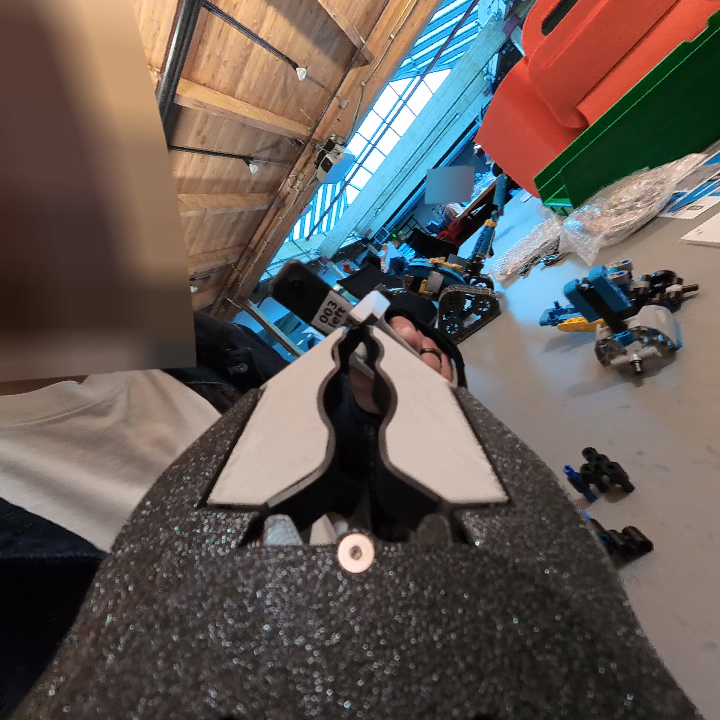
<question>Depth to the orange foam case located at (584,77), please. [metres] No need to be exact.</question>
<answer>0.52m.</answer>
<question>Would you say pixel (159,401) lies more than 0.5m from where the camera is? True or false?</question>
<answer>False.</answer>
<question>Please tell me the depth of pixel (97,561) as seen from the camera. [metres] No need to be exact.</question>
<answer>0.19m.</answer>
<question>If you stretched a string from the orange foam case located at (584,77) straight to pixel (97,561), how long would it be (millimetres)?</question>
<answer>891mm.</answer>
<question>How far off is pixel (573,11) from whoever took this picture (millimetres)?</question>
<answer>496mm.</answer>
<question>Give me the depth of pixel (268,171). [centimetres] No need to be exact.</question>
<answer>480cm.</answer>
